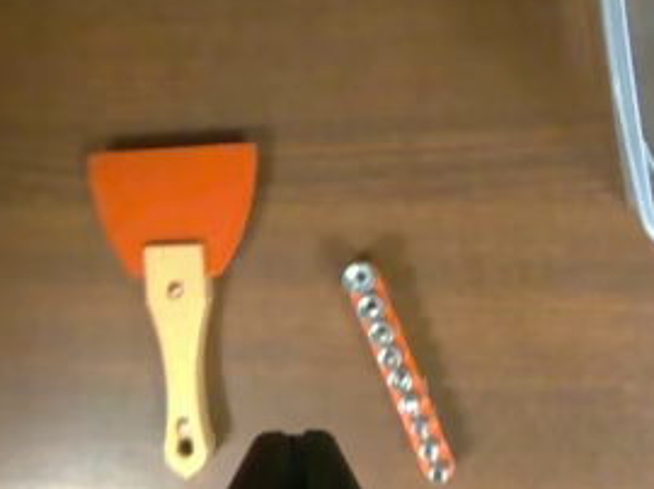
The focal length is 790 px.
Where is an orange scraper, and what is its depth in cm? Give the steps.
Pixel: (173, 192)
Endpoints: (171, 149), (193, 473)
Size in the image = sqrt((193 - 171)**2 + (473 - 149)**2) = 325 px
True size ~ 17.9 cm
Distance = focal length * true size / size in the image = 790 * 17.9 / 325 = 43.5 cm
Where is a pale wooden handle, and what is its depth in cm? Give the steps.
Pixel: (180, 291)
Endpoints: (175, 246), (189, 476)
Size in the image = sqrt((189 - 175)**2 + (476 - 246)**2) = 230 px
True size ~ 12.7 cm
Distance = focal length * true size / size in the image = 790 * 12.7 / 230 = 43.6 cm
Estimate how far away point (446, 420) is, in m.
0.417
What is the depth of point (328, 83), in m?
0.427
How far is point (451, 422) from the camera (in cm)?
41.7
